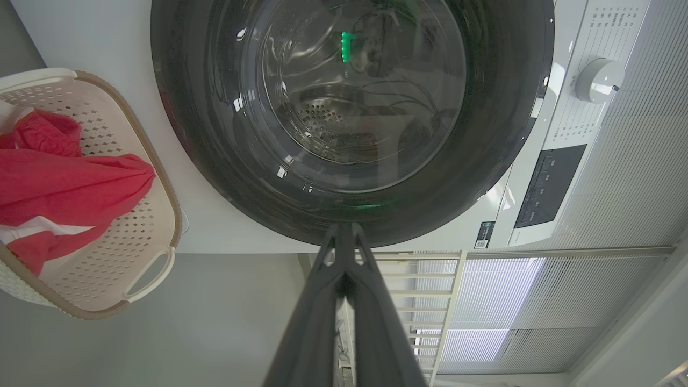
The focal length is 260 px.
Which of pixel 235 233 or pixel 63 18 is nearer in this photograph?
pixel 63 18

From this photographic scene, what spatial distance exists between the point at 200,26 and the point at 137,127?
0.649 feet

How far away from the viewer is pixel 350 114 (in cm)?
39.4

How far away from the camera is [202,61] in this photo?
31.6 centimetres

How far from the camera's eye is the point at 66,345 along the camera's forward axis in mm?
379

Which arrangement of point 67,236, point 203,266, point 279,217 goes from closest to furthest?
point 67,236 → point 279,217 → point 203,266

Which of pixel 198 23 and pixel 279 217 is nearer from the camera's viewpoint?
pixel 198 23

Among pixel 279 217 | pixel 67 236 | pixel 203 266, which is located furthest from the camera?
pixel 203 266

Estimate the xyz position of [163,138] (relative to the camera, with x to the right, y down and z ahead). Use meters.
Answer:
(-0.284, -0.076, 0.403)

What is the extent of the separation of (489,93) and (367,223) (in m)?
0.246

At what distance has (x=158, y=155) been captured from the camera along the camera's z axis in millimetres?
420

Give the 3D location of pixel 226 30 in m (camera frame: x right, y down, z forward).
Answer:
(-0.142, -0.188, 0.307)

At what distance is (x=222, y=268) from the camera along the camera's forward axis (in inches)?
32.46

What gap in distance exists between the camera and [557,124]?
365mm

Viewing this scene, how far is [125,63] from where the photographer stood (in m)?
0.346

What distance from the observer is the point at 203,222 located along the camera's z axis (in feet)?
1.614

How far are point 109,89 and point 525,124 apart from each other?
54.4 centimetres

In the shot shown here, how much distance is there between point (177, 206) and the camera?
45.5 cm

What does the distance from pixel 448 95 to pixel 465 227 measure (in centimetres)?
23.8

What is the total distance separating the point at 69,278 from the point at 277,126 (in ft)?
1.243

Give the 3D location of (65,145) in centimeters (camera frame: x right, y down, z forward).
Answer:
(-36.1, -5.5, 32.0)

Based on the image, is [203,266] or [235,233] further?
[203,266]

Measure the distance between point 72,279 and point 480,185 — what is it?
60.5cm
